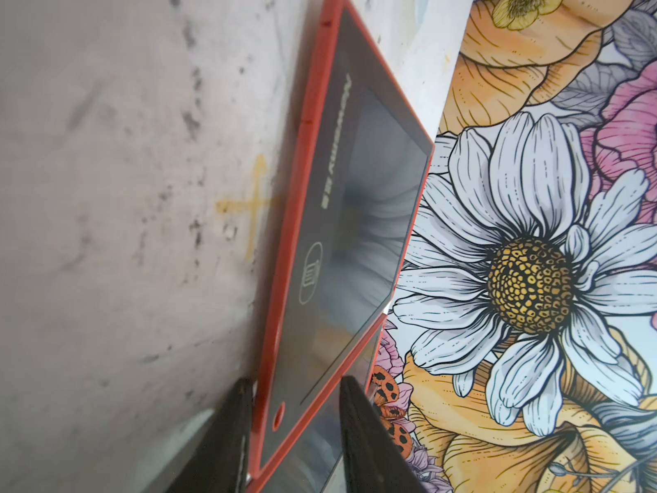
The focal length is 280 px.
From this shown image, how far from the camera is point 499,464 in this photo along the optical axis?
389 mm

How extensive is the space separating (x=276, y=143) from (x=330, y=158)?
20 mm

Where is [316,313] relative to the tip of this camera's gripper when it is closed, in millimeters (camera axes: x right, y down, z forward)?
(5, -22, 19)

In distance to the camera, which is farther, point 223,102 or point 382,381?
point 382,381

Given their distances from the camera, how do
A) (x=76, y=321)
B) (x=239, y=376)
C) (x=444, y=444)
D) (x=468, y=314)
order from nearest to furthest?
(x=76, y=321)
(x=239, y=376)
(x=468, y=314)
(x=444, y=444)

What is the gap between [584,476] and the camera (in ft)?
1.156

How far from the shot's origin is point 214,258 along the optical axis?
0.068 m

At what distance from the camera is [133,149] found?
0.146 feet

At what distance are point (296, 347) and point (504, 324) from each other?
0.342m

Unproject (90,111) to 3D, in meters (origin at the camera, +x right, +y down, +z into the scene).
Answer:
(-0.036, -0.019, 0.038)

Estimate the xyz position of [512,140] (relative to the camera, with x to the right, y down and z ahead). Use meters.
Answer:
(0.204, -0.112, 0.332)

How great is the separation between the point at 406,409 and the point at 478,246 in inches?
9.82

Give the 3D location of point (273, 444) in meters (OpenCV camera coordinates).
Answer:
(-0.023, 0.075, 0.112)

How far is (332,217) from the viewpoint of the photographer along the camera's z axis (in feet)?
0.339

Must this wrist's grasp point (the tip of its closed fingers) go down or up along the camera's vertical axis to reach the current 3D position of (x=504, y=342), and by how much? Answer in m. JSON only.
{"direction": "down", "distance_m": 0.061}

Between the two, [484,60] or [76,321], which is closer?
[76,321]

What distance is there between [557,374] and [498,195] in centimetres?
20.1

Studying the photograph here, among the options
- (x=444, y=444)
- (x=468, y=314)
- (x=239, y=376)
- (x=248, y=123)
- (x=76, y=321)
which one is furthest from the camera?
(x=444, y=444)

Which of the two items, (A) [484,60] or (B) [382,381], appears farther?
(B) [382,381]

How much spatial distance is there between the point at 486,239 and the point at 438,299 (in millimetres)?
93

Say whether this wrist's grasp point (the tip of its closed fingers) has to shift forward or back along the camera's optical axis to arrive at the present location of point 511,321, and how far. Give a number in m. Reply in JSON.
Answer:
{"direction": "forward", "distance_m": 0.262}

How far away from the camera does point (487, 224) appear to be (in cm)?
35.4

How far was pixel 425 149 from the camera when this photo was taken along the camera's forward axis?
0.218 metres

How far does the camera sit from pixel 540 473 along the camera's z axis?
1.217 ft

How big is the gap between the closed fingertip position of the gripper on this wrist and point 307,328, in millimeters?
23

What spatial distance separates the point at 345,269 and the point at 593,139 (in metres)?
0.325

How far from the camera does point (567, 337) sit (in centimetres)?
33.8
